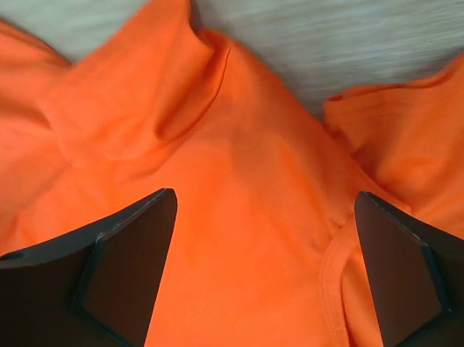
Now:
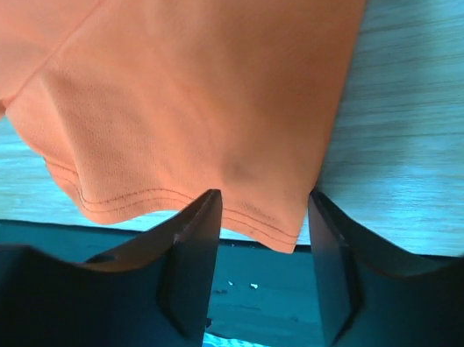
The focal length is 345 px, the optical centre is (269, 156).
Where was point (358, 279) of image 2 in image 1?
on the gripper
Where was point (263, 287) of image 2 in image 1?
out of view
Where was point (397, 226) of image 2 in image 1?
out of view
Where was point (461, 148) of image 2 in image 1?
out of view
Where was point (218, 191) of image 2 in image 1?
on the gripper
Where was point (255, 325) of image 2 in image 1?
out of view
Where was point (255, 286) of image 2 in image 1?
out of view
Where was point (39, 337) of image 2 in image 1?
on the gripper
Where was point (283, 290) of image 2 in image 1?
out of view
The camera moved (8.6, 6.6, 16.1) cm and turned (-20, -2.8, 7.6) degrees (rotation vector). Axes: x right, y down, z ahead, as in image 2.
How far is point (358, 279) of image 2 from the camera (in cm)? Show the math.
Same point in image 1: it moves with the camera, so can't triangulate
Depth by eye ≈ 6.7 cm
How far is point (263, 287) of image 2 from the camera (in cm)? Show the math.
Same point in image 1: out of view, so can't triangulate
Depth by eye ≈ 20.5 cm
